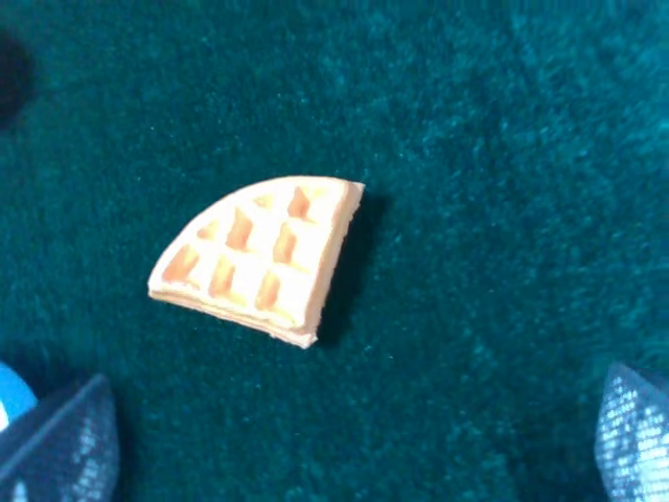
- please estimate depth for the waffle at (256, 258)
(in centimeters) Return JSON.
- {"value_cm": 29.9}
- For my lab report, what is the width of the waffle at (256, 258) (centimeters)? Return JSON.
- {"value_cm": 7.1}
